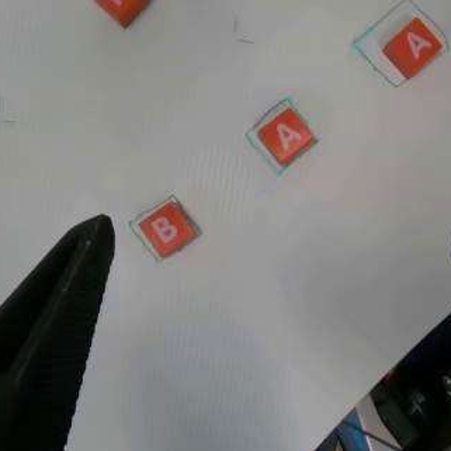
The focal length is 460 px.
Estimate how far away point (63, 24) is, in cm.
33.5
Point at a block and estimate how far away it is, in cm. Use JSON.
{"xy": [412, 48], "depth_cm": 33.1}
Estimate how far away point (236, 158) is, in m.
0.341
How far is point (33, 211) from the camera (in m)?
0.335
